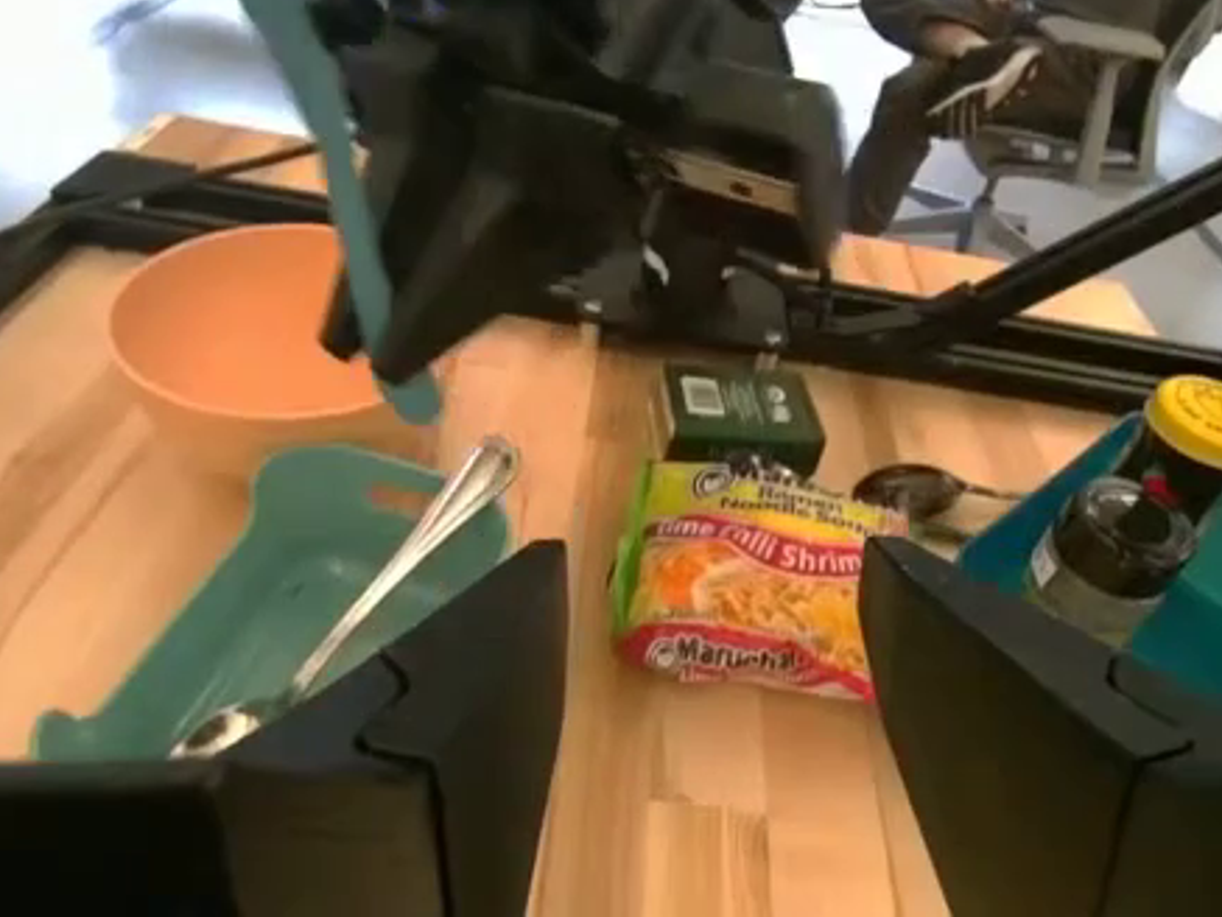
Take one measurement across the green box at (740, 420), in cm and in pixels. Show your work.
True size: about 7.7 cm
Endpoints: (672, 420), (817, 420)
Apparent size = 817 - 672 = 145 px
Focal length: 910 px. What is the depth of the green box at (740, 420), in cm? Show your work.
Distance = focal length * true size / apparent size = 910 * 7.7 / 145 = 48.3 cm
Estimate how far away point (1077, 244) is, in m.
0.506
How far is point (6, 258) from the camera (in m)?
0.486
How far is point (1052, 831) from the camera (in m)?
0.067
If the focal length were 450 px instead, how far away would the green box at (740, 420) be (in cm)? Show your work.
Distance = focal length * true size / apparent size = 450 * 7.7 / 145 = 23.9 cm
